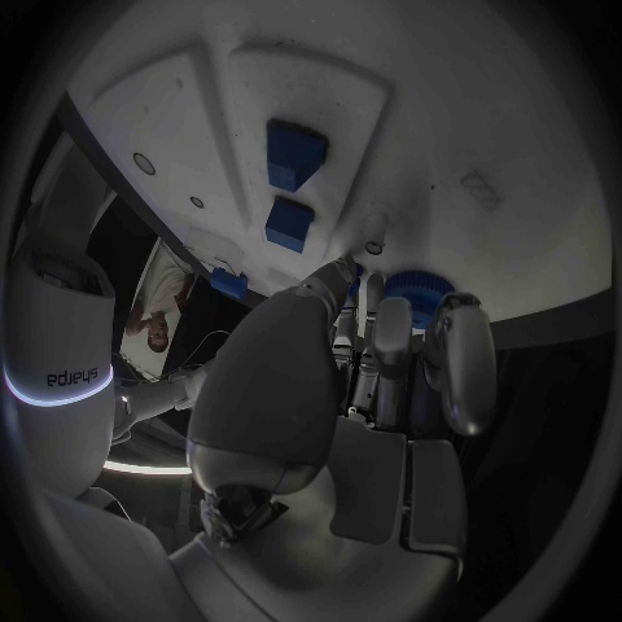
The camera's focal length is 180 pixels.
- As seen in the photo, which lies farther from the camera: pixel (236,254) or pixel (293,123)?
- Pixel (236,254).
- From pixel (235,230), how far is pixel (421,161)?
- 151 millimetres.
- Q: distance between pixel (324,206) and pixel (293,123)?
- 37 millimetres.
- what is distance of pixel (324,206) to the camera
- 81 millimetres.
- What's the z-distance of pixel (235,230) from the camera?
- 148 millimetres.
